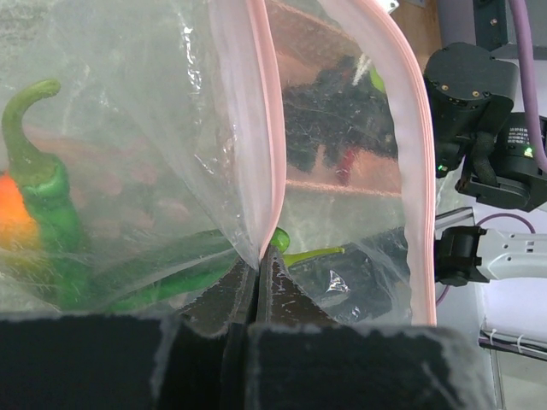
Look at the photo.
The range from the camera to the surface at (500, 147) is 32.2 centimeters.
Seen from the camera, of the surface at (454, 264) and the surface at (459, 67) the further one is the surface at (454, 264).
Along the camera's viewing axis, the surface at (461, 239) is 54.7 centimeters out.
